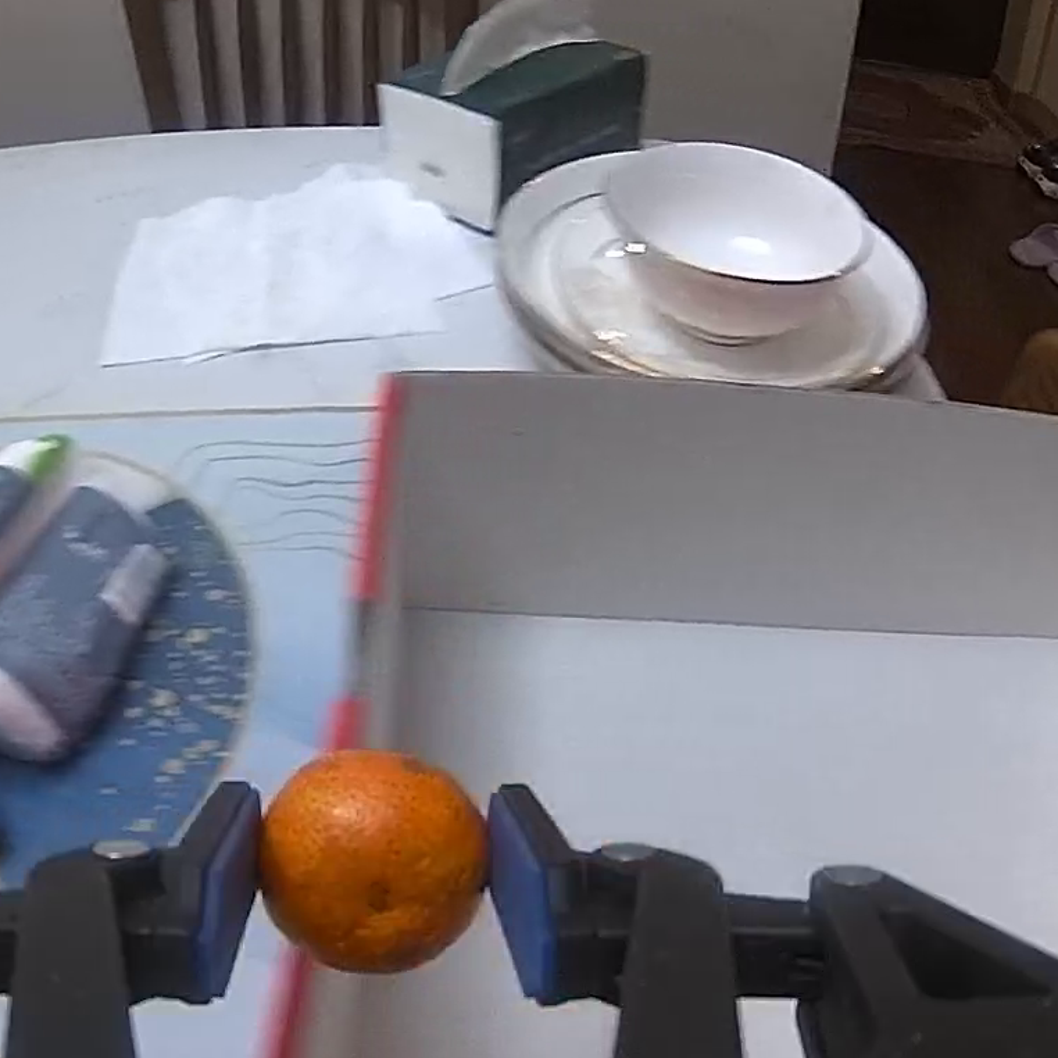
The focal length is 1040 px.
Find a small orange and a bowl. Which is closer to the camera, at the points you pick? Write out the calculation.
Small orange: at (374, 846), depth: about 13.5 cm
Bowl: at (736, 239), depth: about 43.0 cm
Compare the depths: 13.5 < 43.0
Closer: small orange
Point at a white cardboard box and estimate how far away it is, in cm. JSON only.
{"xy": [968, 653], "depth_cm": 34.9}
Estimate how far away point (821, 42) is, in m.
1.141
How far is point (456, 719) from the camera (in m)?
0.347
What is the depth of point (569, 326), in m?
0.426
